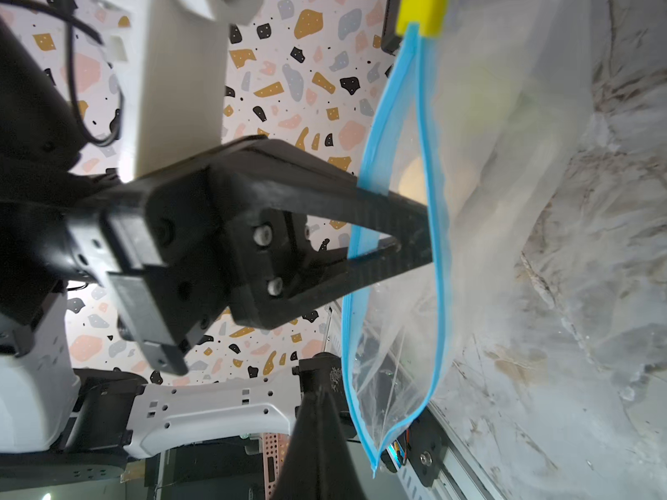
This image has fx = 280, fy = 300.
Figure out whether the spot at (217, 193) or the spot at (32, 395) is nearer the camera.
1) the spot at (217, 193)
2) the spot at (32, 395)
1
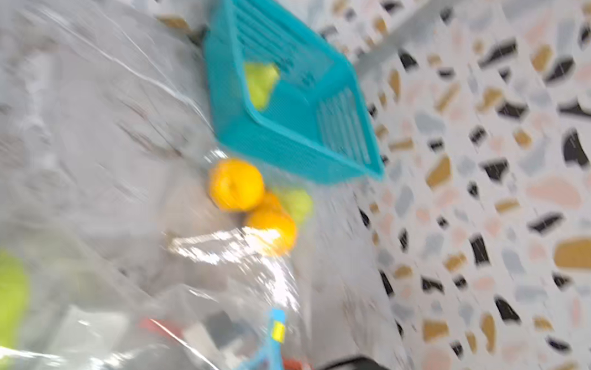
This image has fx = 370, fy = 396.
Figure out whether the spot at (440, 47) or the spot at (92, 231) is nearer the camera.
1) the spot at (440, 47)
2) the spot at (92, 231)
2
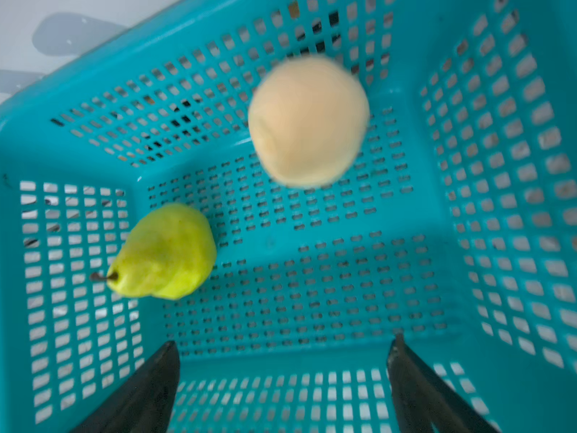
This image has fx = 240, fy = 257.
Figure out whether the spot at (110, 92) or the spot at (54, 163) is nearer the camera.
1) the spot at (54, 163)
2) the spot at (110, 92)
2
